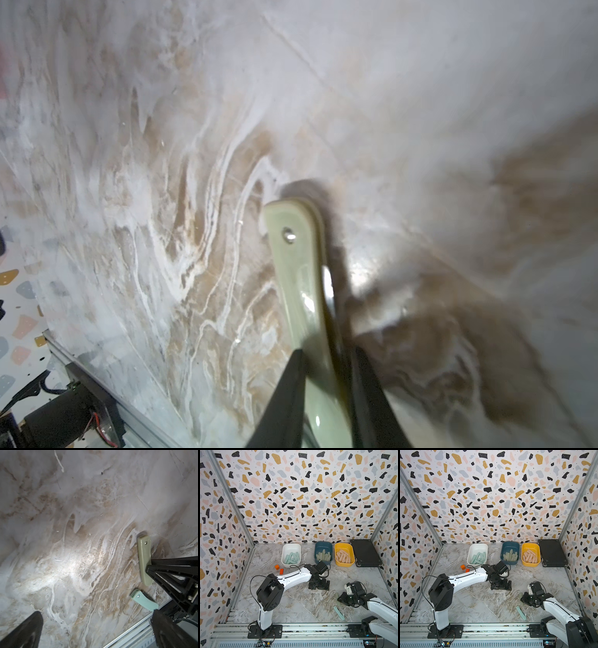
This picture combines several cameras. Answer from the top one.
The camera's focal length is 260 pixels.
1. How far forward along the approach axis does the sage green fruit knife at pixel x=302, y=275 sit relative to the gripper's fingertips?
about 9 mm
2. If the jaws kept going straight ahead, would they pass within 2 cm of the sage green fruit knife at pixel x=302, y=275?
no
